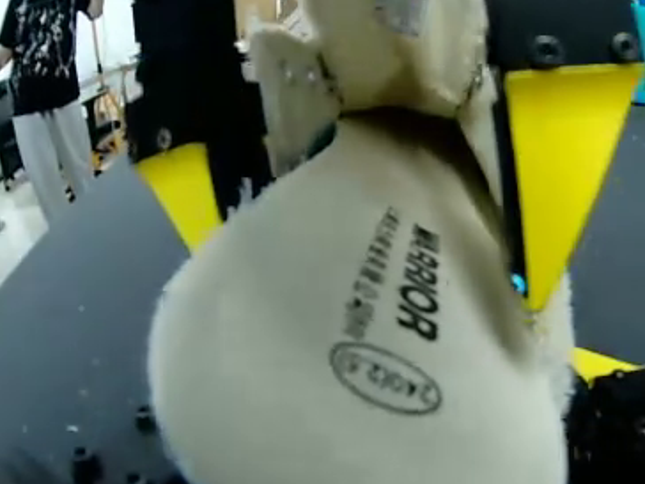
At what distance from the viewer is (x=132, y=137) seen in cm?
6.7

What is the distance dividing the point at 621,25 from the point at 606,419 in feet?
0.23

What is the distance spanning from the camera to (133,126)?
66mm

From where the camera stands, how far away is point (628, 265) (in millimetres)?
133

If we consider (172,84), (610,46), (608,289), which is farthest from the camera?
(608,289)

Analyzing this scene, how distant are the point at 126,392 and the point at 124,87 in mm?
3406

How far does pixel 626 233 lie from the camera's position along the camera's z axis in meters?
0.15

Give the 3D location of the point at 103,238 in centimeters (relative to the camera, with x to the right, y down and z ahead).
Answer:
(-15.0, 0.2, 22.0)

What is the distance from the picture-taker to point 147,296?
0.553 ft

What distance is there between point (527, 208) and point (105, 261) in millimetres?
223

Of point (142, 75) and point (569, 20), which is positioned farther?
point (142, 75)

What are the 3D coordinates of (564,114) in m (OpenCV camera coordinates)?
(0.030, -0.016, 0.038)

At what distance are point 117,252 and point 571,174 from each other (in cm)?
23.0

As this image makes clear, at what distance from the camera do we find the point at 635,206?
0.17 metres

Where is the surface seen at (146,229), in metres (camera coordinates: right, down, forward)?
(-0.115, -0.005, 0.221)

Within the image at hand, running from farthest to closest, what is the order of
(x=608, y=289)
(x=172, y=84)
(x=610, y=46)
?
(x=608, y=289), (x=172, y=84), (x=610, y=46)

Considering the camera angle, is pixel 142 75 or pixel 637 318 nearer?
pixel 142 75

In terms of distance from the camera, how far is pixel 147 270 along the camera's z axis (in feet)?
0.61

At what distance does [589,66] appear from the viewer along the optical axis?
0.03m

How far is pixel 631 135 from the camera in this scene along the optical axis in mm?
260

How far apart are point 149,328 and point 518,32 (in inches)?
6.57

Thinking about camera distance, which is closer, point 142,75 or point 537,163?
point 537,163
